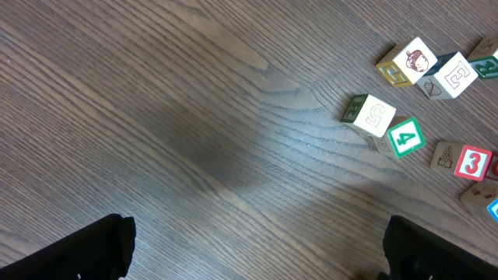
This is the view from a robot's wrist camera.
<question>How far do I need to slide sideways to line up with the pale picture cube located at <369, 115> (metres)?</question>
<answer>Right 0.107 m</answer>
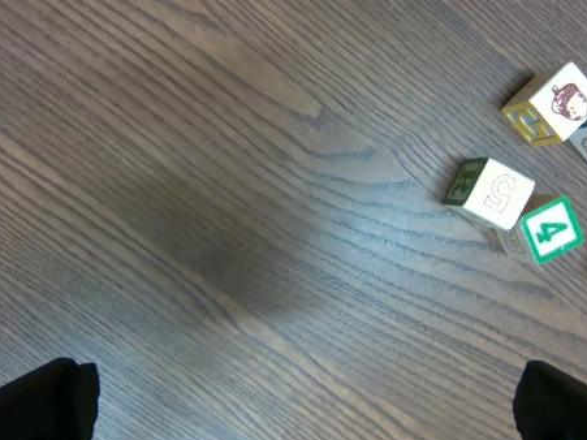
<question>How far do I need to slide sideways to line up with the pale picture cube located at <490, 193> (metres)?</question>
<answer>Right 0.107 m</answer>
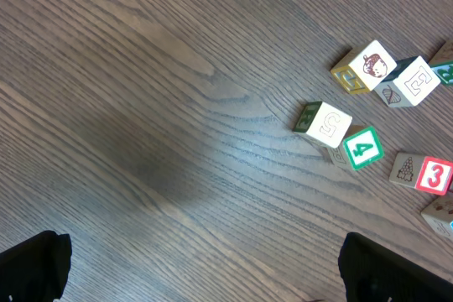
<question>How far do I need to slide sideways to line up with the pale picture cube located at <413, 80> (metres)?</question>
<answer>Right 0.183 m</answer>
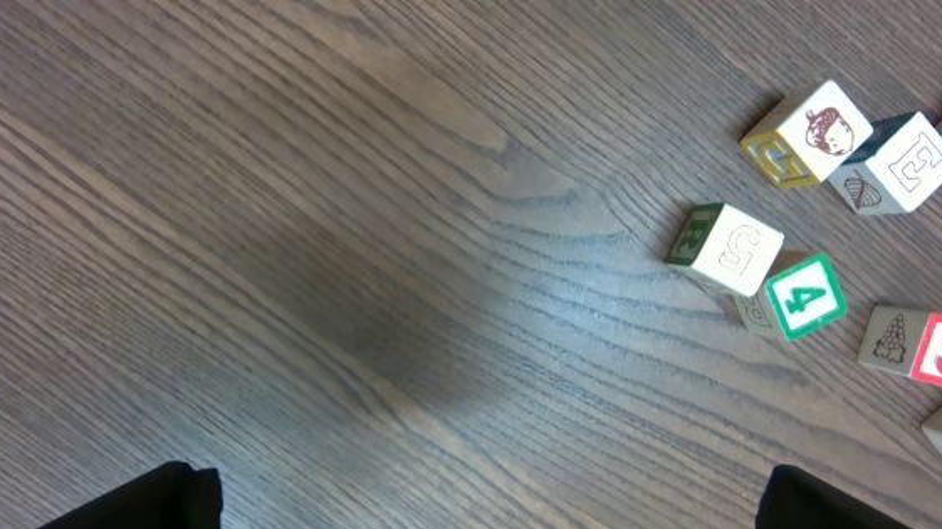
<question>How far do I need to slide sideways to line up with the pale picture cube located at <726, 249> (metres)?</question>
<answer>Right 0.107 m</answer>
